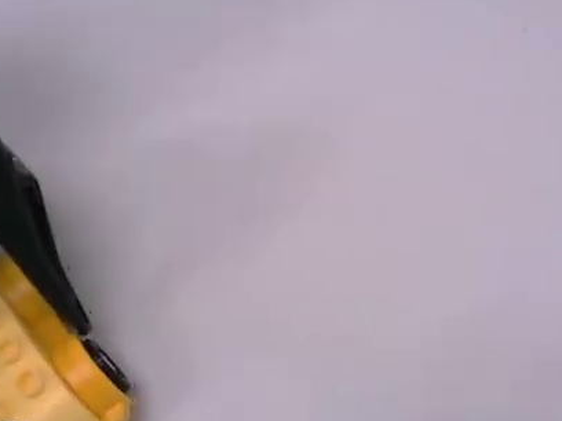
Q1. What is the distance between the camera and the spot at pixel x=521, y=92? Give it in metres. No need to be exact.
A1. Somewhere near 0.30 metres.

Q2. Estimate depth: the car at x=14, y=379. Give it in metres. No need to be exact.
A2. 0.19 metres or so.

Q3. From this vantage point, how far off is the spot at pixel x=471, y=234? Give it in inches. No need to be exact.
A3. Approximately 10 inches.

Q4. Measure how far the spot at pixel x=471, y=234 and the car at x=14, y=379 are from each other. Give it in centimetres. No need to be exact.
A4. 20 centimetres or so.

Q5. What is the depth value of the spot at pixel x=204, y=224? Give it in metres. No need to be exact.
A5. Roughly 0.26 metres.

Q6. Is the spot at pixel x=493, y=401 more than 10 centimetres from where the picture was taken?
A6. yes

